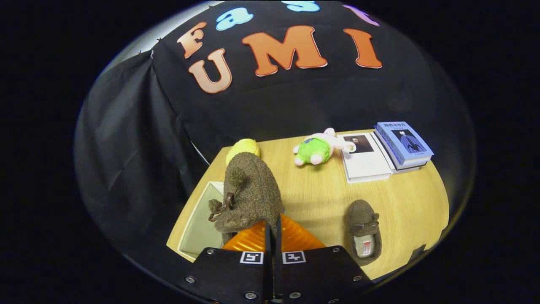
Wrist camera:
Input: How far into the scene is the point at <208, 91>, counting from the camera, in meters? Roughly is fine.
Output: Depth: 0.70 m.
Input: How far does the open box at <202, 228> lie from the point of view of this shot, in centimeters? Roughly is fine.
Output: Close to 30 cm.
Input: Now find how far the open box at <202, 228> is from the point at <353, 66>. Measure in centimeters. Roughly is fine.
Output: Roughly 95 cm in a straight line.
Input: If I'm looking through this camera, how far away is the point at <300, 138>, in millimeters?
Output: About 711 mm.
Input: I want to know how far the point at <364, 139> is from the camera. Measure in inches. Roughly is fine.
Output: 20 in.
